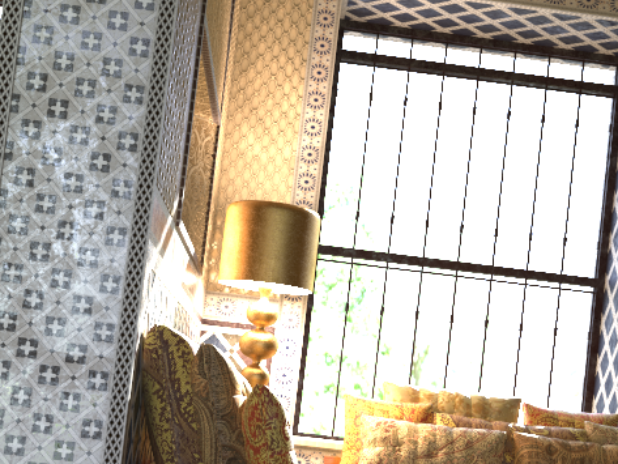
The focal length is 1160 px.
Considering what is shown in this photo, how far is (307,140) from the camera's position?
9.99 metres

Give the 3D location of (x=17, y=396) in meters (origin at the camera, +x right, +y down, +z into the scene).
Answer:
(-1.18, 0.67, 4.67)

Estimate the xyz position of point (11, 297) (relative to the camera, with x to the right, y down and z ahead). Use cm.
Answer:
(-121, 27, 473)

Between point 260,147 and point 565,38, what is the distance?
314cm

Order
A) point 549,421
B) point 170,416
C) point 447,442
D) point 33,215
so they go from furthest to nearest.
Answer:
point 549,421 → point 447,442 → point 170,416 → point 33,215

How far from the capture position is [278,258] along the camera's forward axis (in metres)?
8.69

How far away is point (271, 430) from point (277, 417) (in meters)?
0.07

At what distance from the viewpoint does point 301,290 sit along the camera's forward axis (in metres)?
9.26

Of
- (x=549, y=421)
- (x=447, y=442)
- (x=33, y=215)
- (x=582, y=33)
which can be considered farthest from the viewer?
(x=582, y=33)

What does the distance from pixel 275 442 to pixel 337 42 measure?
654cm

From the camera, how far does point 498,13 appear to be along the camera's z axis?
10521 millimetres

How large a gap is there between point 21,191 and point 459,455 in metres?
5.06

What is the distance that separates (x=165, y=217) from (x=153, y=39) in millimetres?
1084

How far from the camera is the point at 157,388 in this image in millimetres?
5323

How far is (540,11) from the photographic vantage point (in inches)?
407

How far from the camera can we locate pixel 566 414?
960 centimetres

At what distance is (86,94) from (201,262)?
12.8 feet

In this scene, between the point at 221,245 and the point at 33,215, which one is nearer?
the point at 33,215

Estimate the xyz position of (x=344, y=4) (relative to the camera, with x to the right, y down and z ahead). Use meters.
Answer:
(0.32, -2.05, 10.78)

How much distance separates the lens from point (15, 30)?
487cm

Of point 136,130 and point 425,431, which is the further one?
point 425,431

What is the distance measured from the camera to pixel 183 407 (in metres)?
5.33

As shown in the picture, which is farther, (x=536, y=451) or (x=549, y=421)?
(x=549, y=421)
